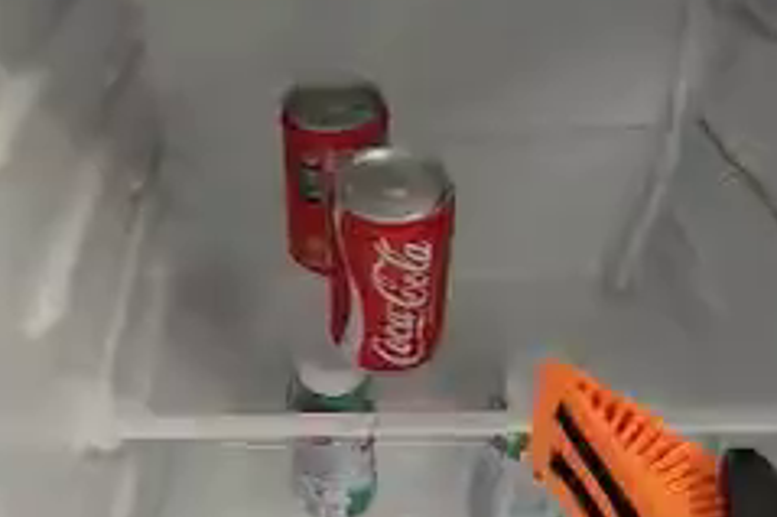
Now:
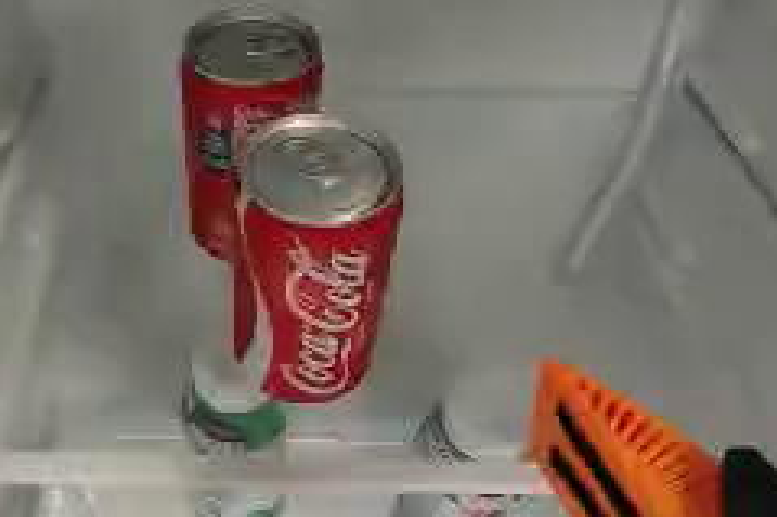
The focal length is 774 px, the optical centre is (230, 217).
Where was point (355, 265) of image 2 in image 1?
[423, 252]
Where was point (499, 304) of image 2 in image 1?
[556, 320]
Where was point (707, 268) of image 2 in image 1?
[729, 269]
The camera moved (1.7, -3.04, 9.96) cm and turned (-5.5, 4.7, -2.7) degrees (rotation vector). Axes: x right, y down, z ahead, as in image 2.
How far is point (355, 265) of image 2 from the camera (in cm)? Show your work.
Same point in image 1: (423, 252)
Lens distortion: small
With the camera's turn undone = (423, 252) rotated by (5.5, -4.7, 2.7) degrees = (357, 185)
Shift in y = 185 − 265 = -80 px
Pixels from centre = 185 − 217 = -32 px
Depth = (focal length × move down − pixels from centre × move ahead) ÷ shift = (774 × (-3.04) − (-32) × 9.96) ÷ (-80) = (-2352.96 − (-318.72)) ÷ (-80) = -2034.24 ÷ (-80) = 25.4 cm
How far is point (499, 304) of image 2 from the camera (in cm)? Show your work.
Same point in image 1: (556, 320)
Lens distortion: small
With the camera's turn undone = (556, 320) rotated by (5.5, -4.7, 2.7) degrees = (478, 256)
Shift in y = 256 − 304 = -48 px
Pixels from centre = 256 − 217 = 39 px
Depth = (focal length × move down − pixels from centre × move ahead) ÷ shift = (774 × (-3.04) − 39 × 9.96) ÷ (-48) = (-2352.96 − 388.44) ÷ (-48) = -2741.4 ÷ (-48) = 57.1 cm
